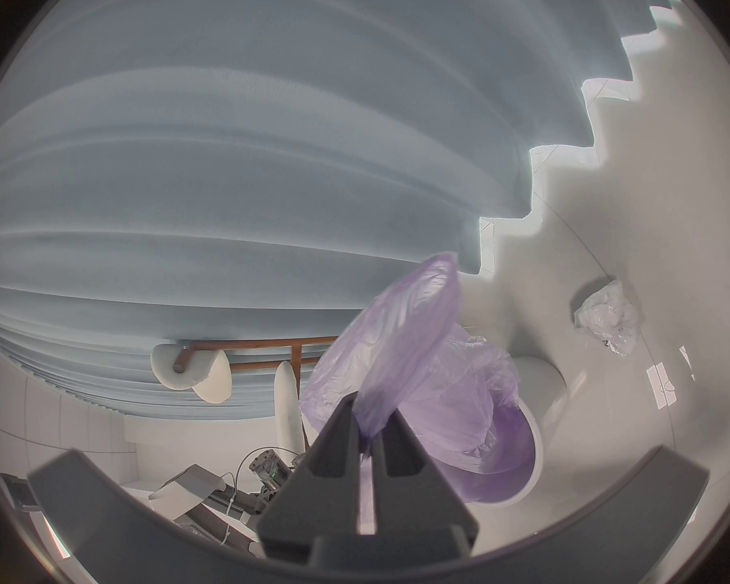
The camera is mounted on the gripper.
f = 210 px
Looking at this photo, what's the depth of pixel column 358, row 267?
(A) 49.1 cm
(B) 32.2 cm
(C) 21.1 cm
(A)
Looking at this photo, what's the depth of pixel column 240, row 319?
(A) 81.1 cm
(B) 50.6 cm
(B)
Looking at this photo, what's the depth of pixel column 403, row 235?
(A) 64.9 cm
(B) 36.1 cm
(B)
